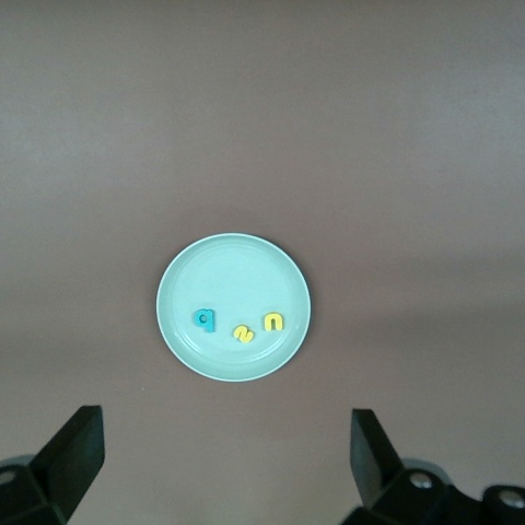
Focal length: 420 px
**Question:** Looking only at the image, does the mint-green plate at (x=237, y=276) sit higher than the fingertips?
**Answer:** Yes

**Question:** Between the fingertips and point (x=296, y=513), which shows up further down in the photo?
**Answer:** Point (x=296, y=513)

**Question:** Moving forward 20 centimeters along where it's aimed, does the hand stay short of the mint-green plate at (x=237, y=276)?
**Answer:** Yes

